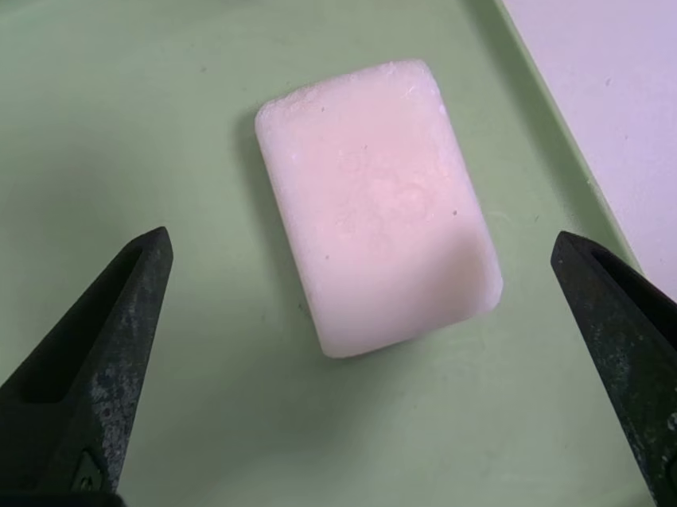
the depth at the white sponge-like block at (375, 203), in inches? 6.1 inches
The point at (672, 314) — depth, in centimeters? 9.1 centimeters
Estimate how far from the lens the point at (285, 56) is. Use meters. 0.186 meters
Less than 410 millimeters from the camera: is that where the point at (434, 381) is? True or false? true
